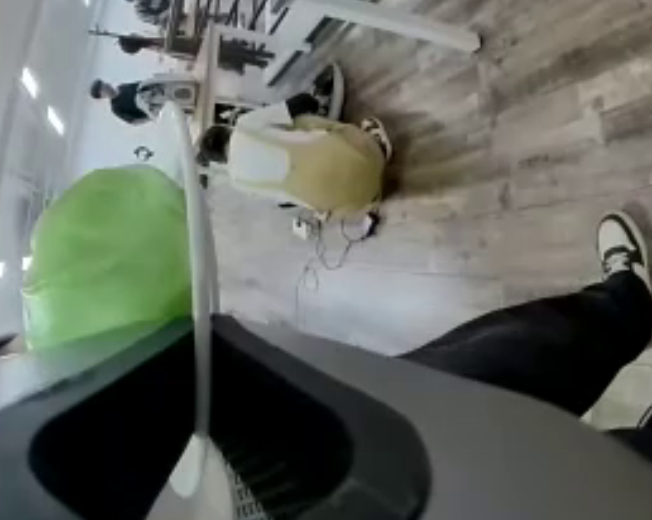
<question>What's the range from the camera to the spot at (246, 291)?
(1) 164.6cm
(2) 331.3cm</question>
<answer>2</answer>
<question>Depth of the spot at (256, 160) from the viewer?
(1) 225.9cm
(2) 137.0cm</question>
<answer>2</answer>
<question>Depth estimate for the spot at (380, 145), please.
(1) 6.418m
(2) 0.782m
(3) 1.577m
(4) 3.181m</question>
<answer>3</answer>
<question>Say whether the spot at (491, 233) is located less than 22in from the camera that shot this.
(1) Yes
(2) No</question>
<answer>2</answer>
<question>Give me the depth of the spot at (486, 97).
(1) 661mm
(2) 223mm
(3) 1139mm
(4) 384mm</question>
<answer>3</answer>
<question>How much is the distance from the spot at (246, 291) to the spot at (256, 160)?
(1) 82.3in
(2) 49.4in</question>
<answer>1</answer>
